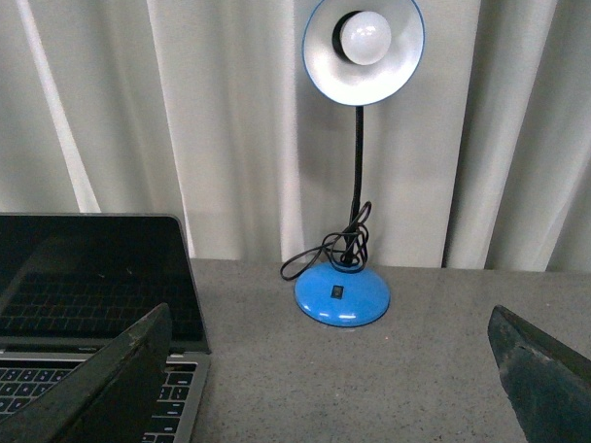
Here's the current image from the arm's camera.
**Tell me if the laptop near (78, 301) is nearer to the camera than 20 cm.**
No

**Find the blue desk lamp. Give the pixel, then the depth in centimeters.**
(344, 292), 52.9 cm

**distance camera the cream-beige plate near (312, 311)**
I can't spot any cream-beige plate.

